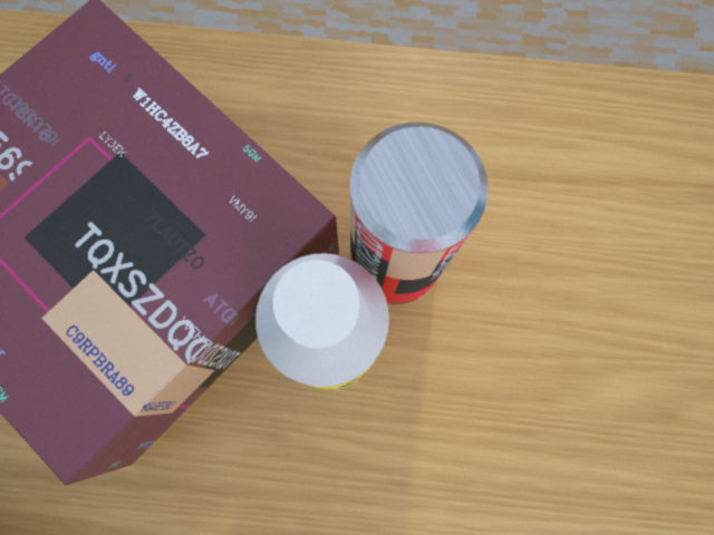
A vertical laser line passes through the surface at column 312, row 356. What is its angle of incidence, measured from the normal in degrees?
62
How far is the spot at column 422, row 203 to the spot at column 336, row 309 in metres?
0.052
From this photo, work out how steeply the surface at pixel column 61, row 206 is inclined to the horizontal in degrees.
0
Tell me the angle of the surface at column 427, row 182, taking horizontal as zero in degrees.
0
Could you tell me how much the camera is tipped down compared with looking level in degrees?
77
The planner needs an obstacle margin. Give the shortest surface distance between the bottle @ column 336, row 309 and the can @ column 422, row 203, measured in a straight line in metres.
0.006
